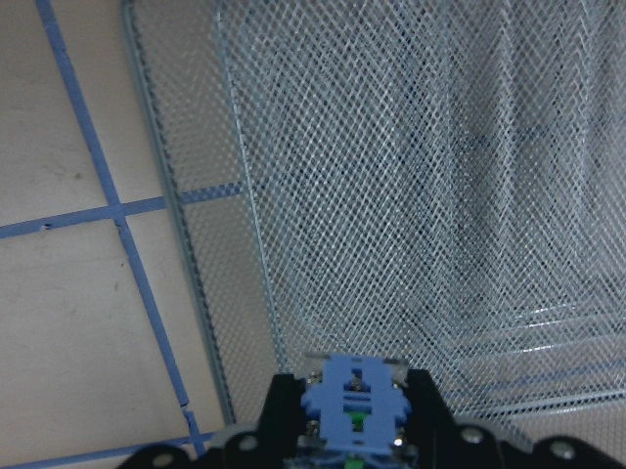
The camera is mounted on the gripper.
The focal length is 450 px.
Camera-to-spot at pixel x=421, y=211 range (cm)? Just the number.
34.2

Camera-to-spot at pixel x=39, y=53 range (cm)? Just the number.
31.6

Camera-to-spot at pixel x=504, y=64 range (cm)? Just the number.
30.9

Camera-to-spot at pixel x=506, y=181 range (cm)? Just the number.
33.6

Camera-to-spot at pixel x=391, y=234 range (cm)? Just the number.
34.7

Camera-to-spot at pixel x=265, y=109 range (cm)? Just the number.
32.5

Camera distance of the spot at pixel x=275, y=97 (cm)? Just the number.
32.1

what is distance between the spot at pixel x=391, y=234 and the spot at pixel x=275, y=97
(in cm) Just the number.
13.2

